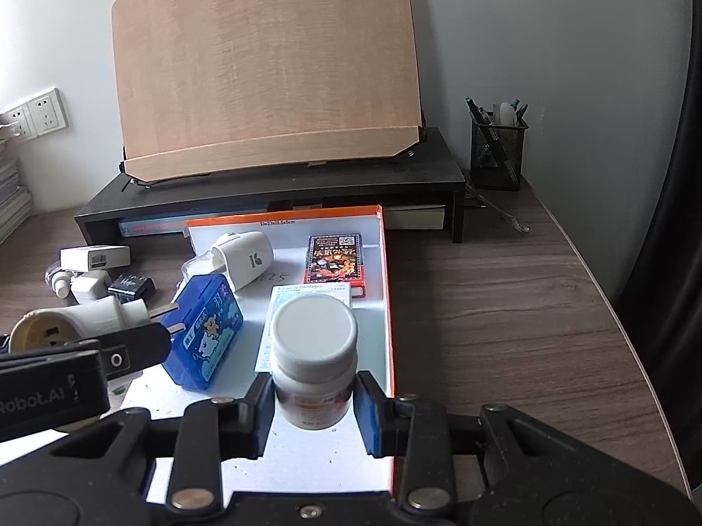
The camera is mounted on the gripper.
Question: i need the depth for the orange-rimmed white box at (301, 461)
Measure in cm.
Answer: 25.8

Question: What's the small bottle at (313, 358)'s width in cm?
Answer: 2.6

Question: Is it the small bottle at (313, 358) or the pen holder at (496, 145) that's farther from the camera?
Answer: pen holder

